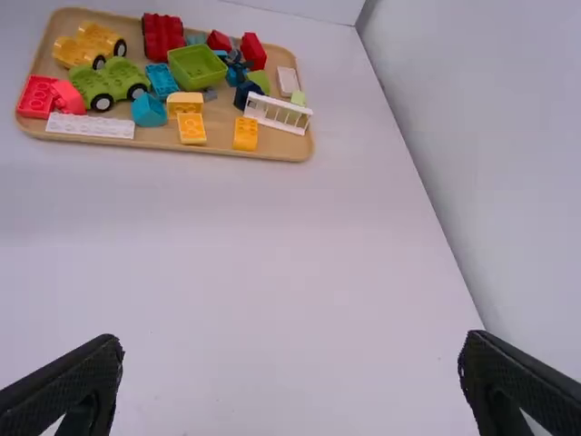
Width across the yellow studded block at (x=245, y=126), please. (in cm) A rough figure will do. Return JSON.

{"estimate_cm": 3}

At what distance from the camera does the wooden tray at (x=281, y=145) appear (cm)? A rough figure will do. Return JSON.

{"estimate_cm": 52}

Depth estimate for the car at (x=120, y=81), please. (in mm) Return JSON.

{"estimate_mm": 467}

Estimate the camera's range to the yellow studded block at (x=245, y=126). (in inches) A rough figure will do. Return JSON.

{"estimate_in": 19}

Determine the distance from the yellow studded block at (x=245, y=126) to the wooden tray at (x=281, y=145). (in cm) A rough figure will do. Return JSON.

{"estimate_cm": 6}

